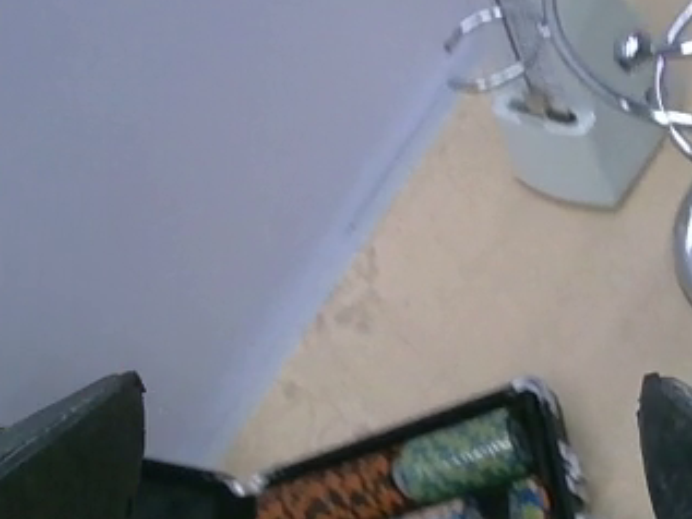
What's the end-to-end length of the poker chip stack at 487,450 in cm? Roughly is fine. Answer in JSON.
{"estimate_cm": 8}

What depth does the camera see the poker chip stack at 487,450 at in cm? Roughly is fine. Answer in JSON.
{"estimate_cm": 47}

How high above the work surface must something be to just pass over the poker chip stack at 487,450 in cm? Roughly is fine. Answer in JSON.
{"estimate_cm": 5}

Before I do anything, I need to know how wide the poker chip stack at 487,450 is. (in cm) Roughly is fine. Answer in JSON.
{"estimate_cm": 3}

